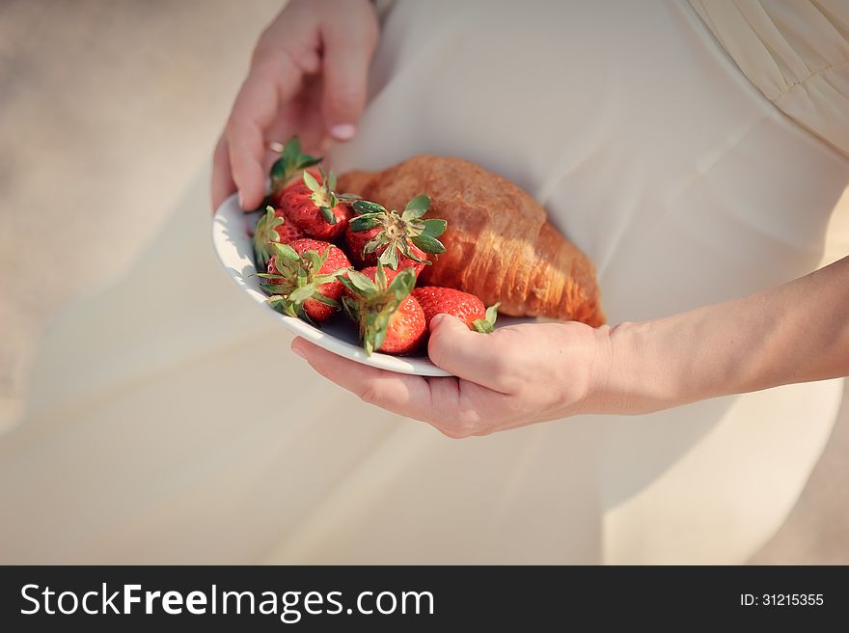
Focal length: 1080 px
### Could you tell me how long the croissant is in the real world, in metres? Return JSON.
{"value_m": 0.154}

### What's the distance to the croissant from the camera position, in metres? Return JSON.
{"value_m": 0.575}

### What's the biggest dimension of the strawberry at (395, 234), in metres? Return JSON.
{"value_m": 0.048}

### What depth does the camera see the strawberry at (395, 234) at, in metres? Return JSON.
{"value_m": 0.553}

